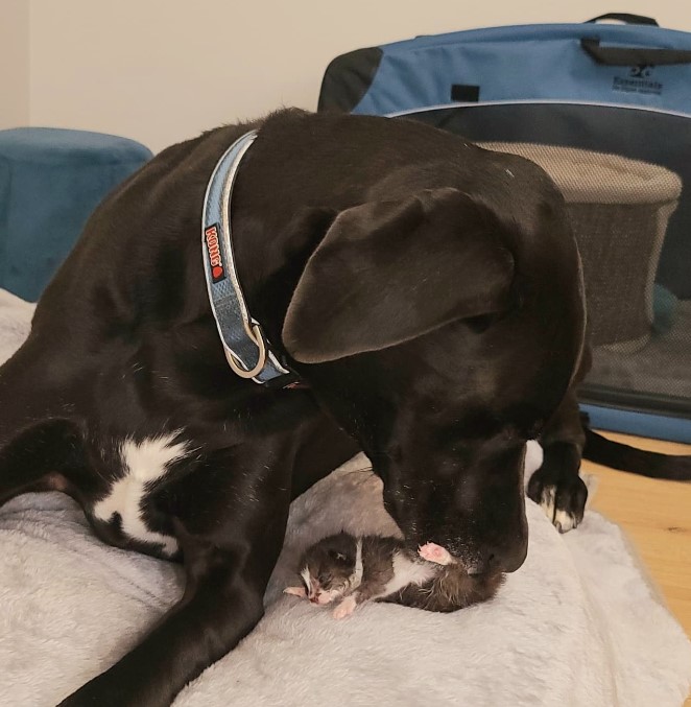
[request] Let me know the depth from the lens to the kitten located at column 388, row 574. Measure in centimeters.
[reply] about 88cm
